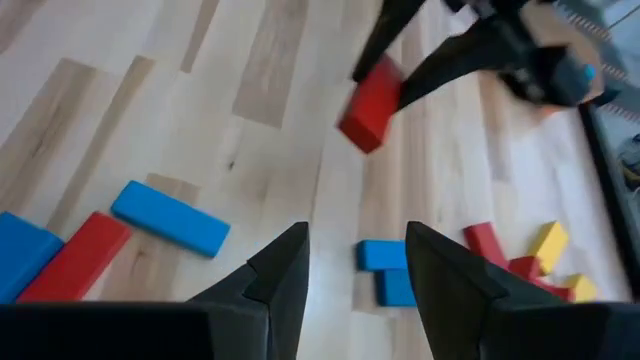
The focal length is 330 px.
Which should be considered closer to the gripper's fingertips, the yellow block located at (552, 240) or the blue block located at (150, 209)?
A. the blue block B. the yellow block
A
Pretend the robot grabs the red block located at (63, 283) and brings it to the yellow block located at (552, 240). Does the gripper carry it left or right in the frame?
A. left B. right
B
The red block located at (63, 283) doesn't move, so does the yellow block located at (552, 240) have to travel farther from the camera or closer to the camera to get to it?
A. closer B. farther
A
